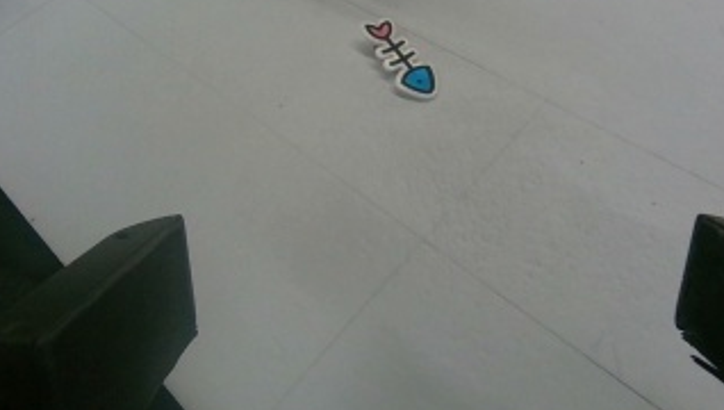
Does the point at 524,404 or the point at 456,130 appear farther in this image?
the point at 456,130

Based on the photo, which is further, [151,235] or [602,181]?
[602,181]

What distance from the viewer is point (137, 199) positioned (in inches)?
9.55

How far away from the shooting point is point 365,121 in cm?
24.2

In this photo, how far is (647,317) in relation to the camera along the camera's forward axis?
17.6 cm

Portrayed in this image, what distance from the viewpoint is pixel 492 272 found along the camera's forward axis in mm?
195

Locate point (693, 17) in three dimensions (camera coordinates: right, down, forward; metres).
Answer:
(0.168, -0.096, 0.240)

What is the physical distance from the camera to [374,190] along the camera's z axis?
223 mm

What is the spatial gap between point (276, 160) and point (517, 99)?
0.392ft

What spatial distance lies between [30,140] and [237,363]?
0.180m

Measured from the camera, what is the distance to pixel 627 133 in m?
0.214

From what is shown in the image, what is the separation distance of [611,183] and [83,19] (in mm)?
323

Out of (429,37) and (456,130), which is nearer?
(456,130)

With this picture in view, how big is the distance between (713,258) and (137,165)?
0.804 ft

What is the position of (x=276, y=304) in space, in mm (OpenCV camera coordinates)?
(-35, 40, 205)

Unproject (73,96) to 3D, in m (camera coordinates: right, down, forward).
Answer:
(-0.162, -0.061, 0.285)

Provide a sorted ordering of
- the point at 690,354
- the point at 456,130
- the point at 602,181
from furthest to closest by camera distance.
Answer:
the point at 456,130 → the point at 602,181 → the point at 690,354

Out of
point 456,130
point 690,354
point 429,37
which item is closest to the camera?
point 690,354

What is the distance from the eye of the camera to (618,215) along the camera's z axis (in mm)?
197

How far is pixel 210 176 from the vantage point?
0.793ft

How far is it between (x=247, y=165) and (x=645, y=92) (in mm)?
191

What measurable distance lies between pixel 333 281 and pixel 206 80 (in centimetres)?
14.2

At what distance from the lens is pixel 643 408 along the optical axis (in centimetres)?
16.2
